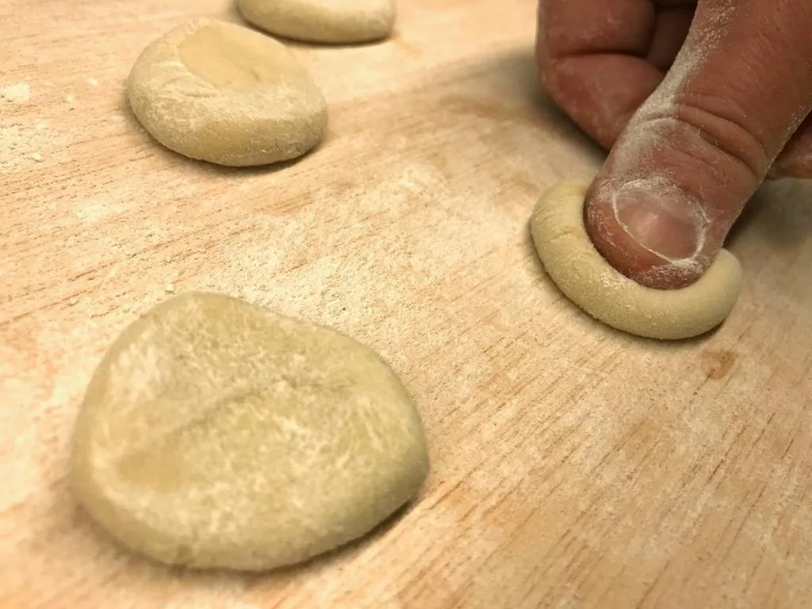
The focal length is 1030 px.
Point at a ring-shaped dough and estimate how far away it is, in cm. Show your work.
Pixel: (618, 288)
Opposite edges: (530, 229), (718, 323)
Span in pixels = √((718 − 530)² + (323 − 229)²) = 210 px
Physical span ≈ 3.1 cm
Depth = focal length × physical span / span in pixels = 1030 × 3.1 / 210 = 15.2 cm
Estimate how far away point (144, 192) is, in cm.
15.1
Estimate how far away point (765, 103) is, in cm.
14.6
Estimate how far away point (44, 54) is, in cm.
16.7
